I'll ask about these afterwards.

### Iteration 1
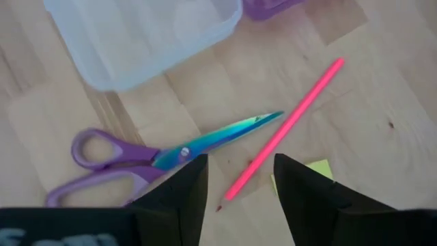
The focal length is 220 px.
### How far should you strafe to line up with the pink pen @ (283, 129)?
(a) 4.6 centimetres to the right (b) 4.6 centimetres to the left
(a) 4.6 centimetres to the right


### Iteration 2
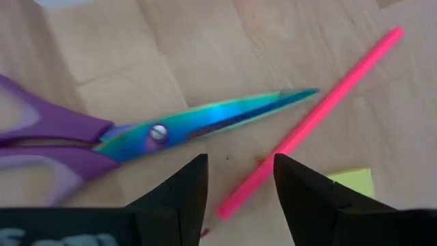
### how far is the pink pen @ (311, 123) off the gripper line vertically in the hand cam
1.1 centimetres up


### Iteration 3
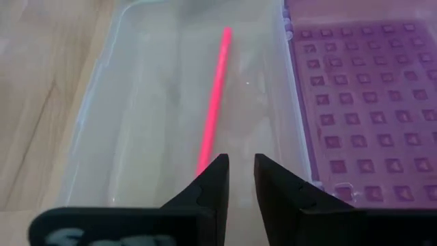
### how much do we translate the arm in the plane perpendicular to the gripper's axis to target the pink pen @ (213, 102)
1.5 centimetres to the left, then 1.1 centimetres up


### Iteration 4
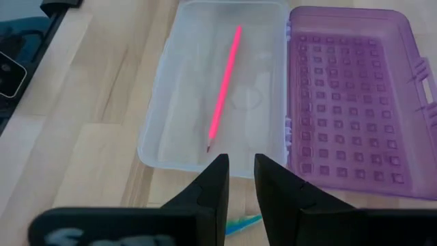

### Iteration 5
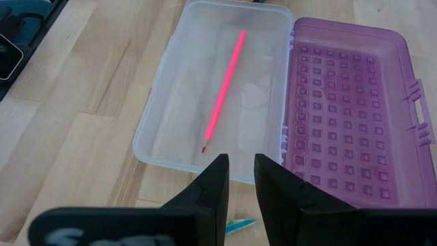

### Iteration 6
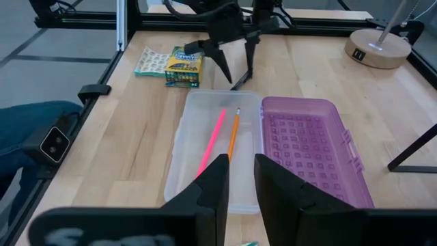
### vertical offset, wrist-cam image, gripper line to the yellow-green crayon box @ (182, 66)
0.5 centimetres up

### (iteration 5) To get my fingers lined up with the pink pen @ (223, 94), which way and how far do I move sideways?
0.6 centimetres to the left

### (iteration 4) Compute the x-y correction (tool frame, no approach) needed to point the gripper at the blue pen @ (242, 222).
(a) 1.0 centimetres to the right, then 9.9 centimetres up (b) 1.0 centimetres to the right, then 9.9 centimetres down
(b) 1.0 centimetres to the right, then 9.9 centimetres down

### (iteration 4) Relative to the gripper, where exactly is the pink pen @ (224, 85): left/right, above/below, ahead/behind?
0.5 centimetres to the left, then 0.6 centimetres up, then 16.3 centimetres forward

